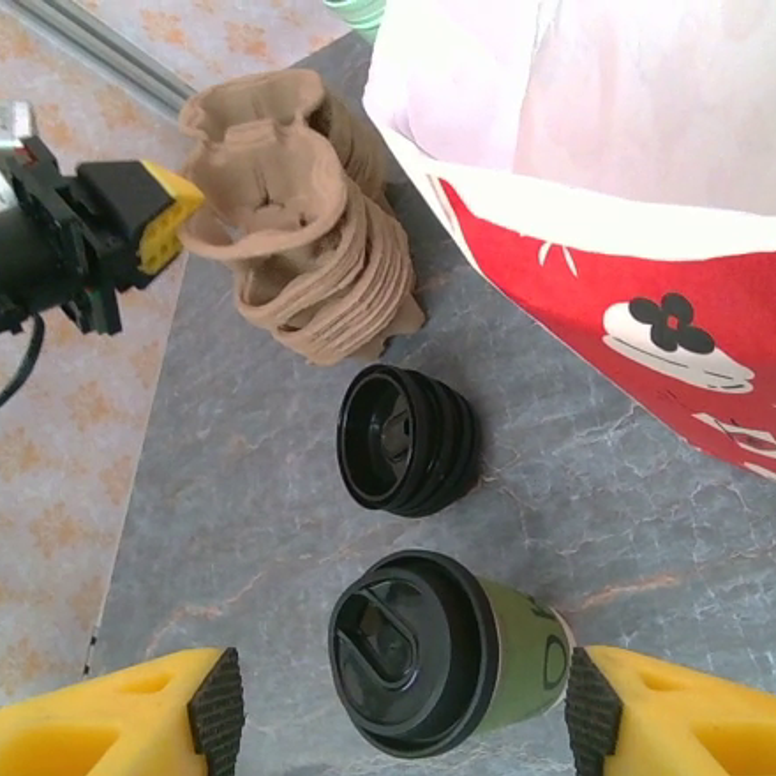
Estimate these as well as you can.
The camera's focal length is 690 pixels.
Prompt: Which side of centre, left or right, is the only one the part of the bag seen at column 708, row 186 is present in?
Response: right

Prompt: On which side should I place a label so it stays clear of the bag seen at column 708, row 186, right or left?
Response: left

